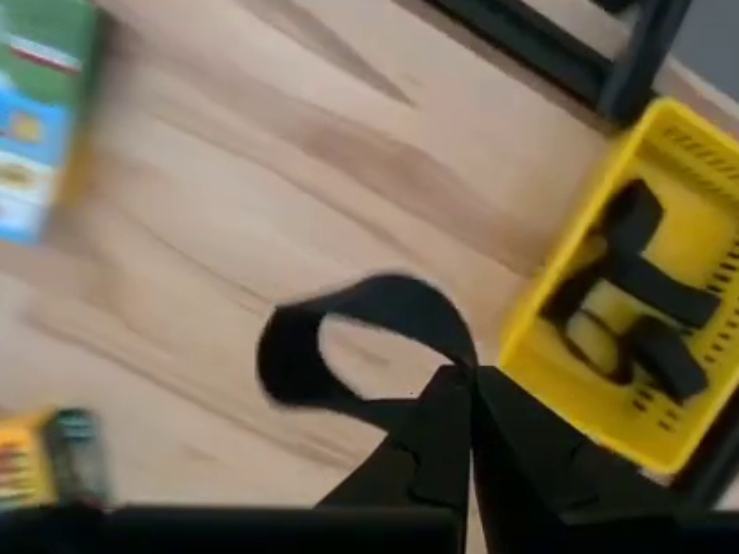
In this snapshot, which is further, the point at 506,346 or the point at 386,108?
the point at 386,108

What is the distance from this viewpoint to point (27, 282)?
12.51 inches

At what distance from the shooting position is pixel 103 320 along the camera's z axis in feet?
1.057

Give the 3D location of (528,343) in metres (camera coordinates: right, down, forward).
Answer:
(0.090, 0.038, 0.322)

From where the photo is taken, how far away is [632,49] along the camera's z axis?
0.271m

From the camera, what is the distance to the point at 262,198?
311 mm

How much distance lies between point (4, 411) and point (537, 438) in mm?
343

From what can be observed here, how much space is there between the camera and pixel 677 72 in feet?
0.987

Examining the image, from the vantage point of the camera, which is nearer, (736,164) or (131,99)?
(736,164)

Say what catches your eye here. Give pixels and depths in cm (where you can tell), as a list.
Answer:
- yellow basket (673, 307): 30.2 cm
- black ring (359, 334)

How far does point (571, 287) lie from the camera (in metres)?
0.306

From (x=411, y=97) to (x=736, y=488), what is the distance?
31.2 centimetres

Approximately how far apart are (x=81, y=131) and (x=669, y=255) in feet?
1.036

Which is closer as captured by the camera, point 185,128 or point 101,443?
point 185,128

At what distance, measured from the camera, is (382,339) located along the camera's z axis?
327 millimetres

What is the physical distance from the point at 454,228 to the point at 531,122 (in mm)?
69

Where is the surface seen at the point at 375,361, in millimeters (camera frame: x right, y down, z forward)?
(4, 48, 329)

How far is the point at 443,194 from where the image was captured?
1.024 feet
